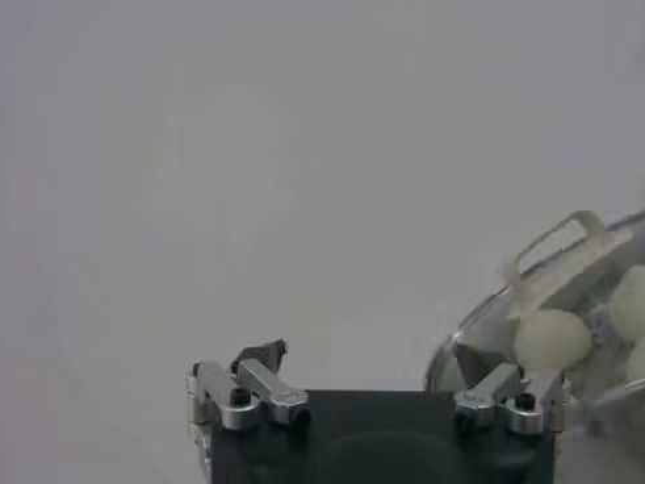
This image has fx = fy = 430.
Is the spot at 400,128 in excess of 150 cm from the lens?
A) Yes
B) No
B)
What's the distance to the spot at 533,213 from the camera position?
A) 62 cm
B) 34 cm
A)
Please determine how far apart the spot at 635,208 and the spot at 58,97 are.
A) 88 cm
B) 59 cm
A)
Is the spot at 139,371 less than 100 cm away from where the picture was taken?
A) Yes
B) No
A)
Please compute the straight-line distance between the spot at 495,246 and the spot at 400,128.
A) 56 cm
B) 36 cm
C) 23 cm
C)
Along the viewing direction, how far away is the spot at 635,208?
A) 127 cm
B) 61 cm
B)
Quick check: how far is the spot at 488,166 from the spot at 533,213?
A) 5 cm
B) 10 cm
B)
